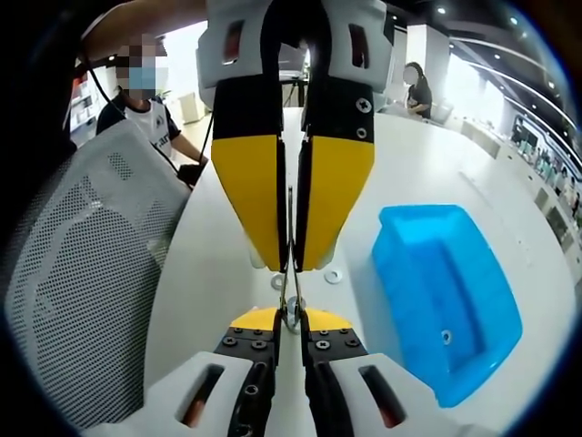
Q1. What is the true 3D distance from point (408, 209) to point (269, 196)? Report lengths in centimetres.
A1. ~14.6 cm.

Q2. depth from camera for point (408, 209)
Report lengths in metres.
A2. ~0.152 m.

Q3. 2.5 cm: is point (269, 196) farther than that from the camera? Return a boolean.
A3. True

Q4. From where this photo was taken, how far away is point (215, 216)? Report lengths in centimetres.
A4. ~22.2 cm.

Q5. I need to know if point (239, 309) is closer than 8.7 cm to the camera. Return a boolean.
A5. False

